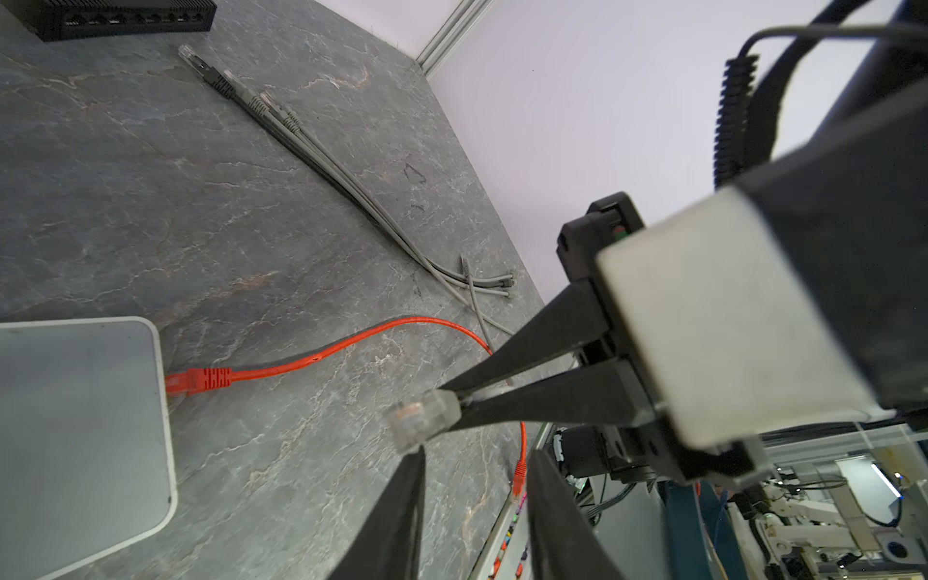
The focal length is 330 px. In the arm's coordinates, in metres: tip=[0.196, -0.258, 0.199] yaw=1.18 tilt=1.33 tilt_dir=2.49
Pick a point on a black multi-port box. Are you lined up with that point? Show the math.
Black multi-port box: pixel (120, 20)
Going straight down, the gripper lands at: (226, 546)
Offset right in the image ≈ -0.219 m
Offset up in the image ≈ 0.286 m
Image right, in the arm's axes = (cos(yaw), sin(yaw)) = (cos(1.18), sin(1.18)) = (0.381, 0.925)
Image up, in the arm's axes = (-sin(yaw), cos(yaw)) = (-0.925, 0.381)
Move = offset right · image right + offset up · image up = -0.219 · (0.381, 0.925) + 0.286 · (-0.925, 0.381) = (-0.348, -0.094) m
Target = tip + move = (0.196, -0.258) + (-0.348, -0.094) = (-0.152, -0.352) m
Distance to move = √((-0.348)² + (-0.094)²) = 0.360 m
Lined up (within 0.02 m)? 0.360 ≥ 0.02, so no
